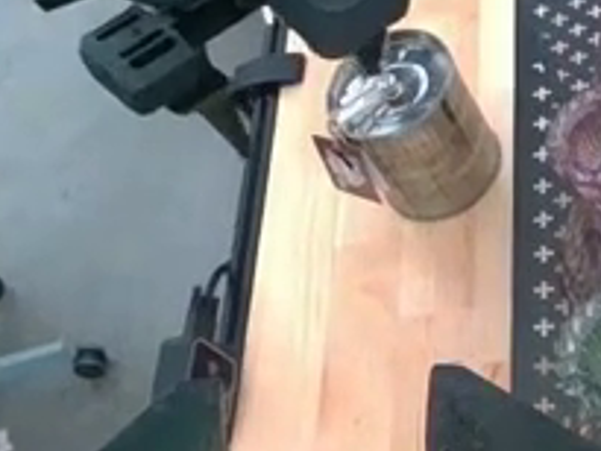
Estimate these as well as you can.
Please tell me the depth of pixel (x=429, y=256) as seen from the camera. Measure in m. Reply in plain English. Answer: Roughly 0.58 m from the viewpoint.
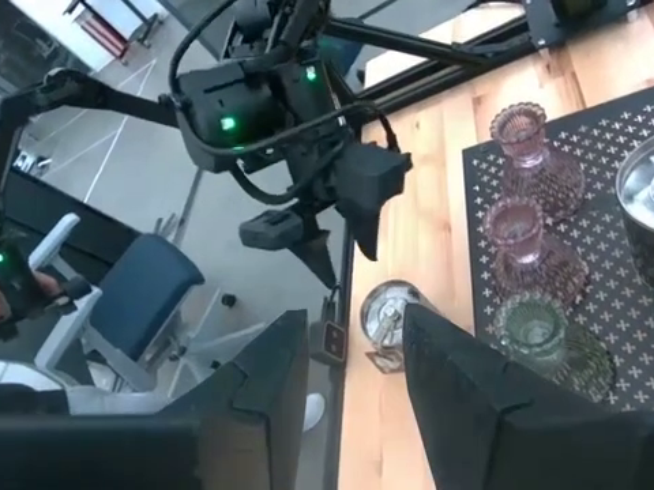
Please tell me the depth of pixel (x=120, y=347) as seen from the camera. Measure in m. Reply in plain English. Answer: Roughly 1.39 m from the viewpoint.
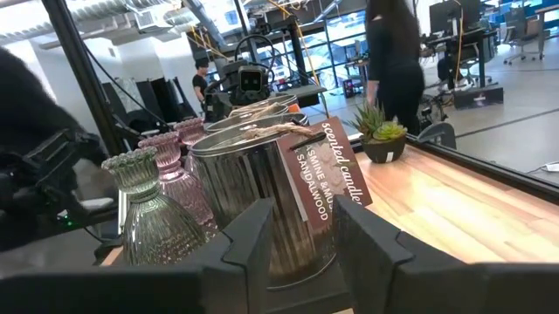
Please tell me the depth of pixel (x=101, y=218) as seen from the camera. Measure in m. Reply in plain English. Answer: Roughly 0.79 m from the viewpoint.
